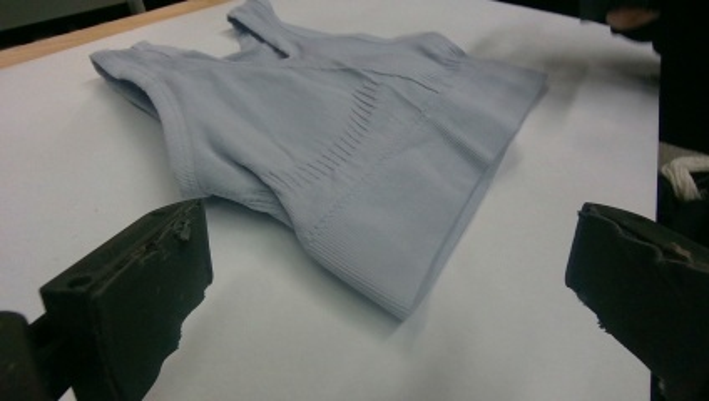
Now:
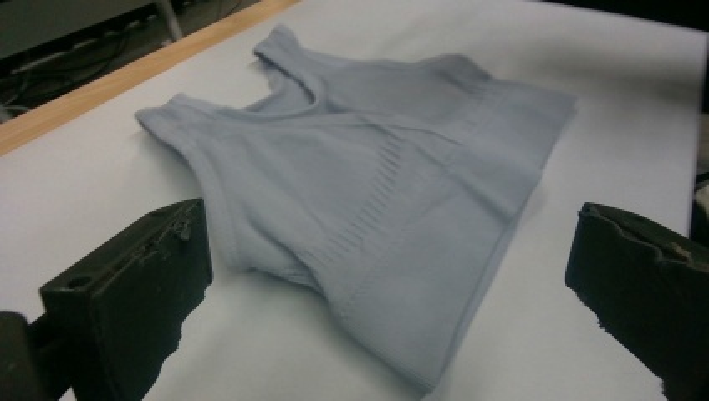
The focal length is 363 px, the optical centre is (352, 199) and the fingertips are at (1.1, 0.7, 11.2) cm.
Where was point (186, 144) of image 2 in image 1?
[145, 76]
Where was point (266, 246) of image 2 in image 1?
[227, 168]
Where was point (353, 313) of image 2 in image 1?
[321, 236]
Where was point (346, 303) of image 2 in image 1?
[314, 226]
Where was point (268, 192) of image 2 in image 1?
[233, 120]
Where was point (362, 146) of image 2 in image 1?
[336, 87]
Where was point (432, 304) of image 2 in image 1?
[407, 235]
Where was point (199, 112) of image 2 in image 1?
[163, 55]
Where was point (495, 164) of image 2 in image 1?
[472, 116]
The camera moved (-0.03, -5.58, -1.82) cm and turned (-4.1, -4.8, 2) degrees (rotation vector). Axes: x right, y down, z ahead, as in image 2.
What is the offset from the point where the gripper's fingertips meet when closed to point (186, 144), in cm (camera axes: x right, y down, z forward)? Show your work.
Same point in image 1: (145, 76)
Lens distortion: small
With the camera's turn undone = (145, 76) rotated by (4.1, 4.8, -2) degrees = (174, 59)
Disparity in y = 59 - 144 = -85 px
Pixels from centre = 59 - 199 = -140 px
Depth = (focal length × move down - pixels from centre × move ahead) / disparity = (363 × (-5.58) - (-140) × (-1.82)) / (-85) = (-2025.54 - 254.8) / (-85) = -2280.34 / (-85) = 26.8 cm
Right of the camera = (x - centre x) × depth / focal length = (186 - 352) × 26.8 / 363 = -12.3 cm
Down from the camera = (y - centre y) × depth / focal length = (144 - 199) × 26.8 / 363 = -4.1 cm
Offset = (right, down, depth) - fingertips = (-12.3, -4.1, 26.8) - (1.1, 0.7, 11.2) = (-13.4, -4.8, 15.6) cm
Between the fingers? no
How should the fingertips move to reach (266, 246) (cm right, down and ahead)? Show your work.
Same point in image 1: (227, 168)
Lens distortion: small
With the camera's turn undone = (227, 168) rotated by (4.1, 4.8, -2) degrees = (258, 147)
Disparity in y = 147 - 246 = -99 px
Pixels from centre = 147 - 199 = -52 px
Depth = (focal length × move down - pixels from centre × move ahead) / disparity = (363 × (-5.58) - (-52) × (-1.82)) / (-99) = (-2025.54 - 94.64) / (-99) = -2120.18 / (-99) = 21.4 cm
Right of the camera = (x - centre x) × depth / focal length = (266 - 352) × 21.4 / 363 = -5.1 cm
Down from the camera = (y - centre y) × depth / focal length = (246 - 199) × 21.4 / 363 = 2.8 cm
Offset = (right, down, depth) - fingertips = (-5.1, 2.8, 21.4) - (1.1, 0.7, 11.2) = (-6.2, 2.1, 10.2) cm
Between the fingers? no
